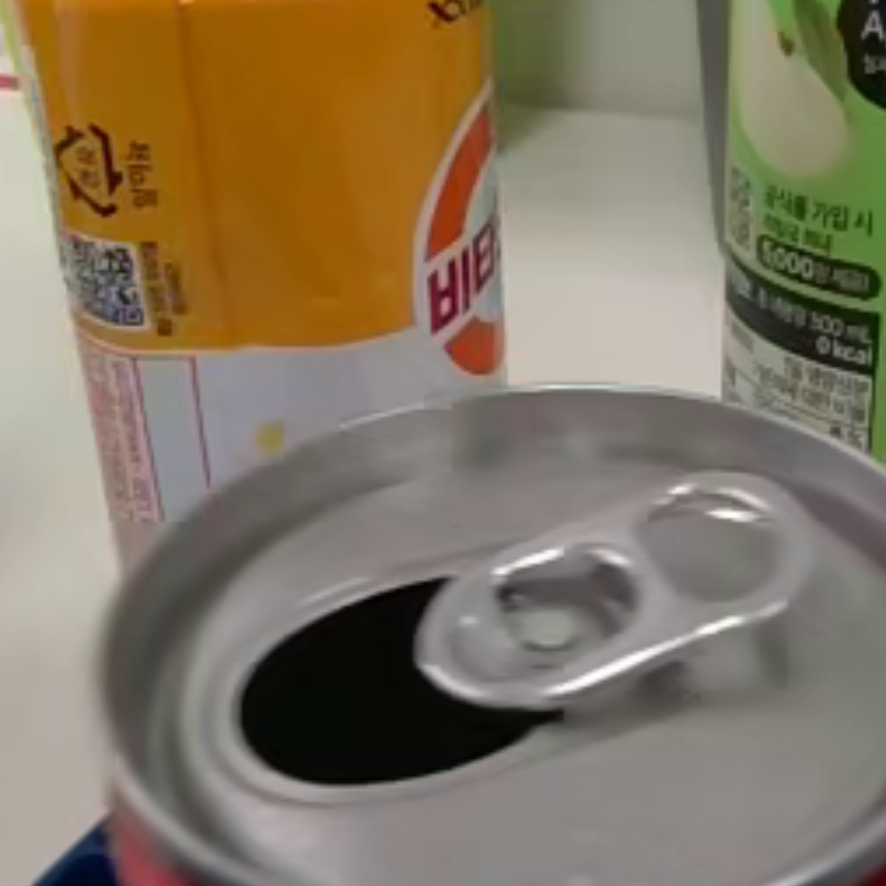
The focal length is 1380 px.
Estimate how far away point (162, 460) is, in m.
0.159
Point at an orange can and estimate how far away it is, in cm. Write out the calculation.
Pixel: (267, 162)
Edges: (58, 222), (493, 145)
Size in pixels = √((493 − 58)² + (222 − 145)²) = 442 px
True size ≈ 4.9 cm
Depth = focal length × true size / size in pixels = 1380 × 4.9 / 442 = 15.3 cm
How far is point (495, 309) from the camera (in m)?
0.173
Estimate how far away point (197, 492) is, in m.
0.159
